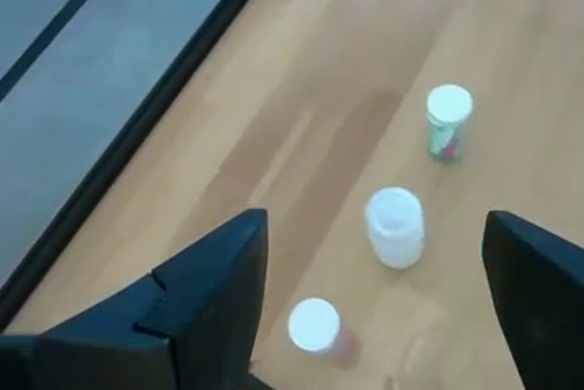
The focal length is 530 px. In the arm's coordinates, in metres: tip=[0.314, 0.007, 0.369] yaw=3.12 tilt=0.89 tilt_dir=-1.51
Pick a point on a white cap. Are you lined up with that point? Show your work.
White cap: pixel (314, 323)
Spot straight below the gripper: (388, 383)
Error right in the image ≈ -0.036 m
Error up in the image ≈ 0.022 m
Image right, in the arm's axes = (cos(yaw), sin(yaw)) = (cos(3.12), sin(3.12)) = (-1.000, 0.022)
Image up, in the arm's axes = (-sin(yaw), cos(yaw)) = (-0.022, -1.000)
Move = error right · image right + error up · image up = -0.036 · (-1.000, 0.022) + 0.022 · (-0.022, -1.000) = (0.036, -0.023) m
Target = tip + move = (0.314, 0.007) + (0.036, -0.023) = (0.350, -0.016) m
Distance to move = √(0.036² + (-0.023)²) = 0.043 m
Lined up (within 0.02 m)? 0.043 ≥ 0.02, so no
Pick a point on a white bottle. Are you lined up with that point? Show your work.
White bottle: pixel (393, 208)
Spot straight below the gripper: (388, 383)
Error right in the image ≈ 0.008 m
Error up in the image ≈ 0.082 m
Image right, in the arm's axes = (cos(yaw), sin(yaw)) = (cos(3.12), sin(3.12)) = (-1.000, 0.022)
Image up, in the arm's axes = (-sin(yaw), cos(yaw)) = (-0.022, -1.000)
Move = error right · image right + error up · image up = 0.008 · (-1.000, 0.022) + 0.082 · (-0.022, -1.000) = (-0.010, -0.082) m
Target = tip + move = (0.314, 0.007) + (-0.010, -0.082) = (0.304, -0.075) m
Distance to move = √((-0.010)² + (-0.082)²) = 0.083 m
Lined up (within 0.02 m)? 0.083 ≥ 0.02, so no
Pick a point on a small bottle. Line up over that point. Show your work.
Small bottle: pixel (447, 97)
Spot straight below the gripper: (388, 383)
Error right in the image ≈ 0.045 m
Error up in the image ≈ 0.150 m
Image right, in the arm's axes = (cos(yaw), sin(yaw)) = (cos(3.12), sin(3.12)) = (-1.000, 0.022)
Image up, in the arm's axes = (-sin(yaw), cos(yaw)) = (-0.022, -1.000)
Move = error right · image right + error up · image up = 0.045 · (-1.000, 0.022) + 0.150 · (-0.022, -1.000) = (-0.048, -0.149) m
Target = tip + move = (0.314, 0.007) + (-0.048, -0.149) = (0.266, -0.142) m
Distance to move = √((-0.048)² + (-0.149)²) = 0.157 m
Lined up already (within 0.02 m)? 0.157 ≥ 0.02, so no
